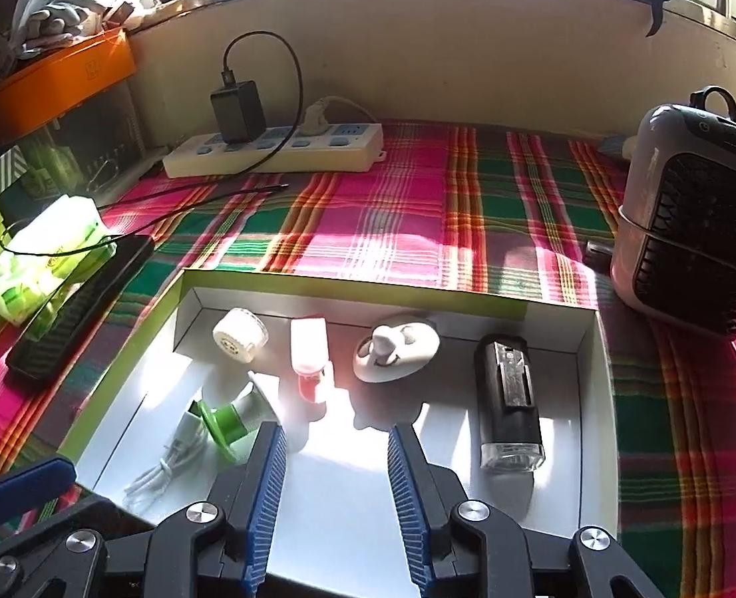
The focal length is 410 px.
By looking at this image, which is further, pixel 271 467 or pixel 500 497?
pixel 500 497

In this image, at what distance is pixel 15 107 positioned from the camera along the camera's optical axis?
0.993ft

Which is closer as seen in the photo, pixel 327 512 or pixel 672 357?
pixel 327 512

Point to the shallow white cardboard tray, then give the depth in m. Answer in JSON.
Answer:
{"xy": [597, 417], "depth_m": 0.157}

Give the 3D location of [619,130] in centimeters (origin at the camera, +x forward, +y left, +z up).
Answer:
(40.6, -31.3, 21.2)

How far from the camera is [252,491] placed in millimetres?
83

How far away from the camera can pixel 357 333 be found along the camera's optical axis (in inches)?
9.11

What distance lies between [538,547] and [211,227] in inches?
13.51

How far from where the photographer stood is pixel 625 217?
204 millimetres

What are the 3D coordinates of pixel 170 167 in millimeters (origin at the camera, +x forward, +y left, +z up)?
(438, 236, 165)

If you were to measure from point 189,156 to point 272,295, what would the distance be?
0.29m

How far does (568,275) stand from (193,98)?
1.739 feet

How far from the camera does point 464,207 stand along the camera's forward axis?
12.87 inches

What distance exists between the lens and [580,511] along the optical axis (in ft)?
0.48

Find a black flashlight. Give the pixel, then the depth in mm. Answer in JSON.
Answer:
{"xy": [508, 404], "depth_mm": 167}

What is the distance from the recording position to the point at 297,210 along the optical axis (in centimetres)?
33.8

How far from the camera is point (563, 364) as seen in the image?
0.20 metres

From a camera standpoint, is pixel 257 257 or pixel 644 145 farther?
pixel 257 257

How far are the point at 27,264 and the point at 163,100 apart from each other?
1.160ft
